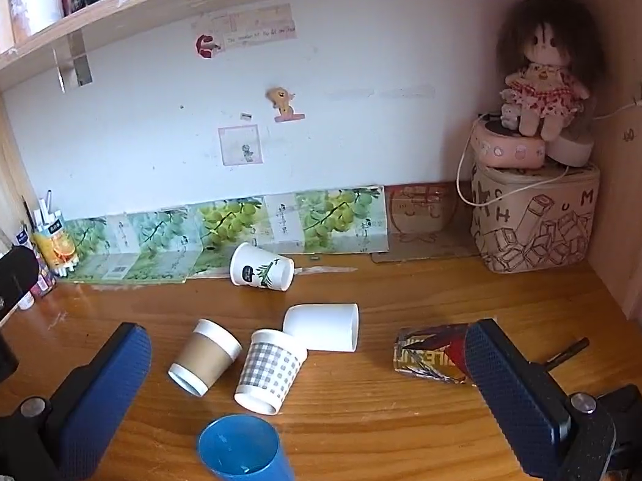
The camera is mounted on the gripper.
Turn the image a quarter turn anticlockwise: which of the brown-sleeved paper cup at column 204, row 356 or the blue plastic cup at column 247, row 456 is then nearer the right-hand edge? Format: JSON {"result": "the blue plastic cup"}
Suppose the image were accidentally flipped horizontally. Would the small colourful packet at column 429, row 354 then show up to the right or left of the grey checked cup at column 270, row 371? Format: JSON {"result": "left"}
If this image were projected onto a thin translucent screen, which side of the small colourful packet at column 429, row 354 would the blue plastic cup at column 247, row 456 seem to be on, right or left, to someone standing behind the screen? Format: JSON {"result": "right"}
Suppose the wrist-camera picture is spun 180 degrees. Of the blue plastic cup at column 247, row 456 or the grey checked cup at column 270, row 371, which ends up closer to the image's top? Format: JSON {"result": "the blue plastic cup"}
